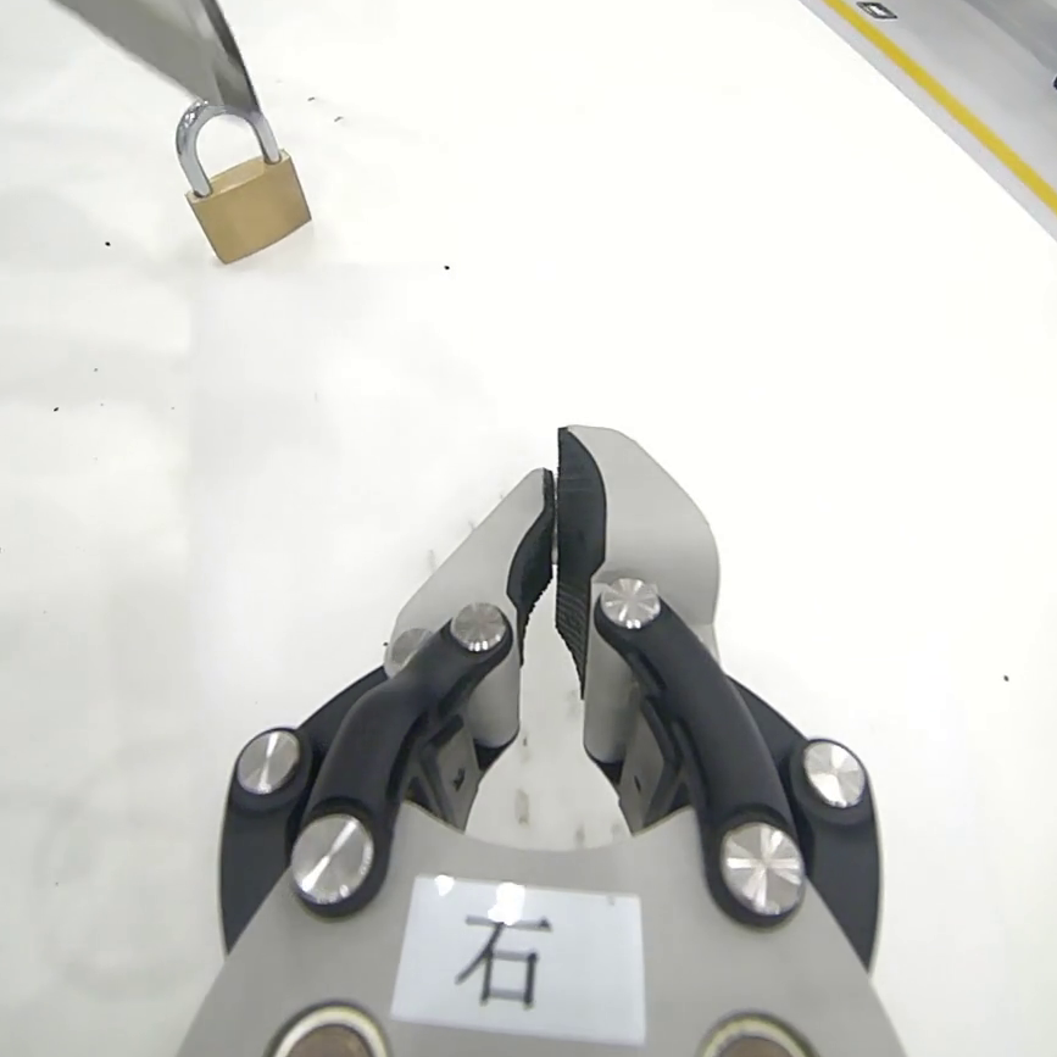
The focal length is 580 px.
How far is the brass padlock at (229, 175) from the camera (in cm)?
23.2
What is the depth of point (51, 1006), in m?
0.129
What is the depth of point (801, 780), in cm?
6.6
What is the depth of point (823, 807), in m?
0.063
